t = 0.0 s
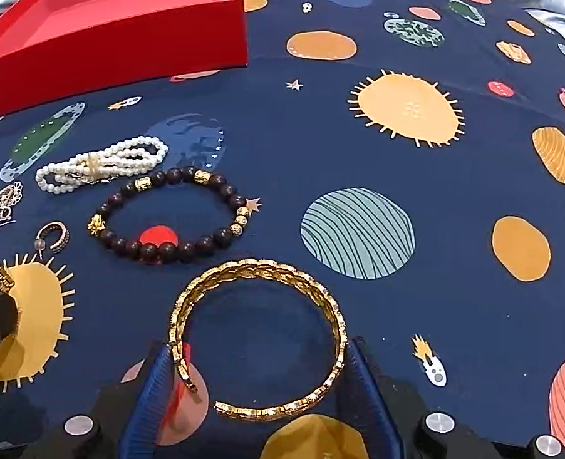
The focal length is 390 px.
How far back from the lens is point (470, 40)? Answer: 27.7 centimetres.
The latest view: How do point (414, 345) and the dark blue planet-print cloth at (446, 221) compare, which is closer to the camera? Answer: Point (414, 345).
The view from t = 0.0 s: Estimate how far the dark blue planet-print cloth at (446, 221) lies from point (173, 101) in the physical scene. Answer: 16.6 centimetres.
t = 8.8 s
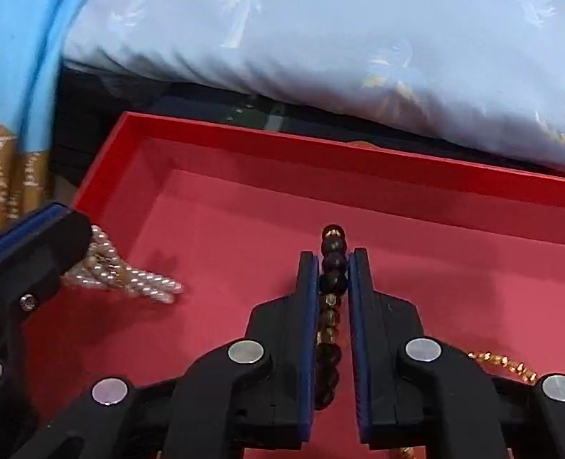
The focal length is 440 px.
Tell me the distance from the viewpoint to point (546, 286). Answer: 15.2 centimetres.
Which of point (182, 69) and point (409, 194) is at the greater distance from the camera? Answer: Point (182, 69).
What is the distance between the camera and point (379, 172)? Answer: 15.9 centimetres.
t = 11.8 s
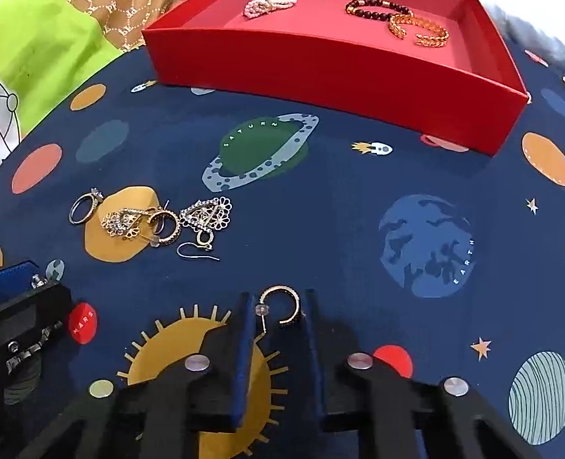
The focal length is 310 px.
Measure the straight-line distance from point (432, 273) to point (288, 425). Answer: 8.8 centimetres.
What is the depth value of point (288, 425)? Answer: 10.3 centimetres.
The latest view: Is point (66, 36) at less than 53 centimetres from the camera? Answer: Yes.
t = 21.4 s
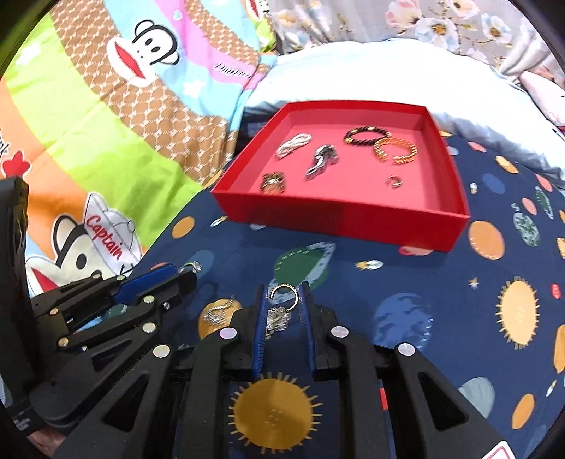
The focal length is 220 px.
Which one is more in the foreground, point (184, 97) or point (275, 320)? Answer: Point (275, 320).
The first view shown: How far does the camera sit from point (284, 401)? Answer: 12.3 centimetres.
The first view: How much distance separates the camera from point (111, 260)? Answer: 15.7 centimetres.
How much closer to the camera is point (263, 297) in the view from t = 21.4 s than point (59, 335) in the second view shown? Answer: 8.3 centimetres.
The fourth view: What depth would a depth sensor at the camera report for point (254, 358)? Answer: 6.9 centimetres.
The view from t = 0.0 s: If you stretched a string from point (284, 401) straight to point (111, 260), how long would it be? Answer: 9.4 centimetres.
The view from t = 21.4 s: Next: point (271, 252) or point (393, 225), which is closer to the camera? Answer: Point (393, 225).
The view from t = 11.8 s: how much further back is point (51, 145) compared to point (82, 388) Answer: 7.7 centimetres.
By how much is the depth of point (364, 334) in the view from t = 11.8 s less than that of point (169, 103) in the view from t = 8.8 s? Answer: 14.8 centimetres.
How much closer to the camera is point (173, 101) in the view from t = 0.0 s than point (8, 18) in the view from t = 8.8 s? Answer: 4.7 centimetres.
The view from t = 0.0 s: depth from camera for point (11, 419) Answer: 11.2 centimetres.
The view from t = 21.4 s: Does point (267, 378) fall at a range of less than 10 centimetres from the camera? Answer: No.
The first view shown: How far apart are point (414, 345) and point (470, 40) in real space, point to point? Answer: 27.5 centimetres.
